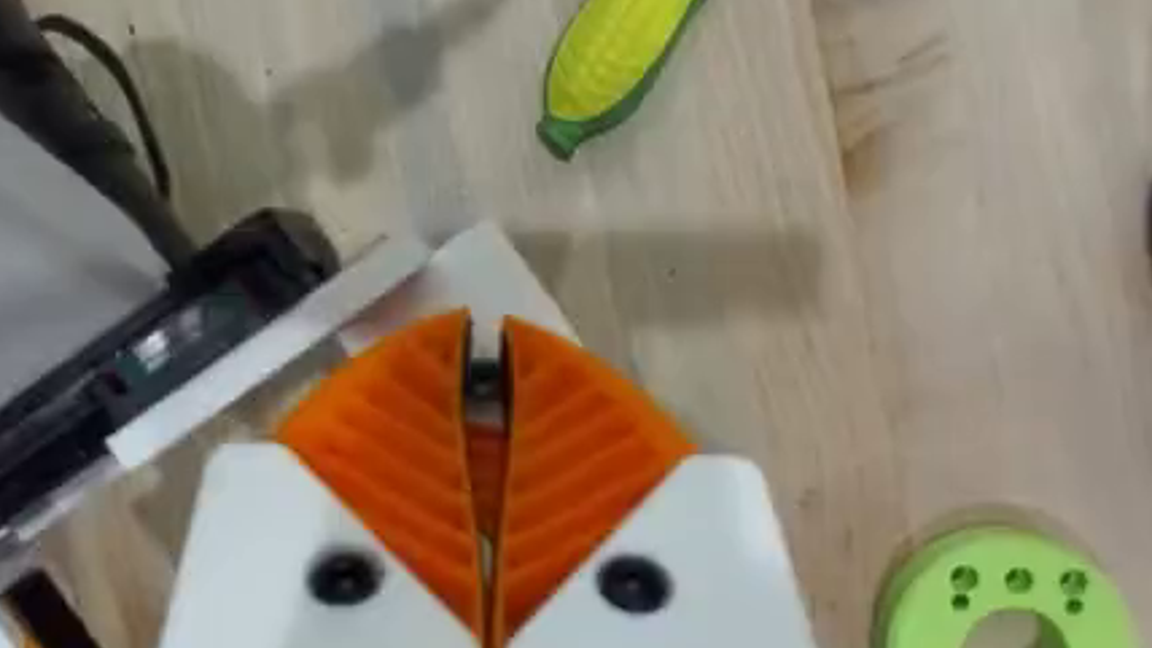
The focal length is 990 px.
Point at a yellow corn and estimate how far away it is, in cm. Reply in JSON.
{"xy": [628, 25], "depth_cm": 33.3}
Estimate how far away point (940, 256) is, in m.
0.37
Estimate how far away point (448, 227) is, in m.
0.37
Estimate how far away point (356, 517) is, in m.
0.15
